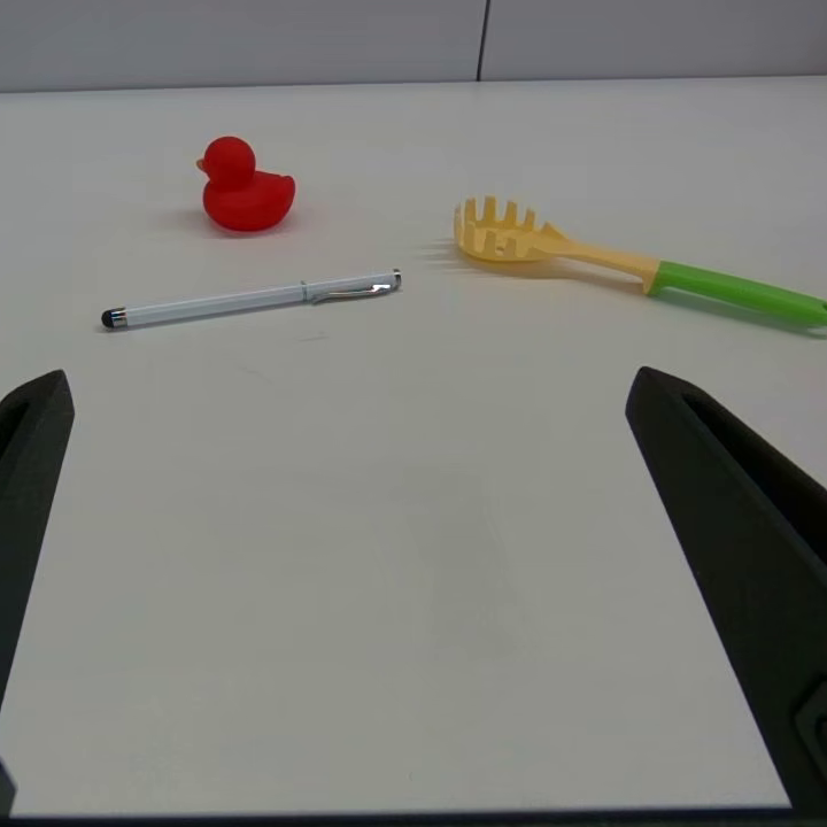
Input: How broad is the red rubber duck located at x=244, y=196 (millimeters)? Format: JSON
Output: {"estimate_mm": 35}
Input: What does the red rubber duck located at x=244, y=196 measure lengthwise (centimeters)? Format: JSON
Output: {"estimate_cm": 5.2}
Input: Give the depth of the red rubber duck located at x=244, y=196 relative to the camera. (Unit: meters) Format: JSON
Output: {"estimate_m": 0.389}
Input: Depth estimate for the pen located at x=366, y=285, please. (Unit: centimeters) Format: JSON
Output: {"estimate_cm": 35.2}
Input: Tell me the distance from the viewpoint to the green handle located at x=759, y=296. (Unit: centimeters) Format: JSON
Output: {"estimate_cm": 32.3}
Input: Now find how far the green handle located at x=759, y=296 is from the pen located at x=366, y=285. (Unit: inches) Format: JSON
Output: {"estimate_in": 6.8}
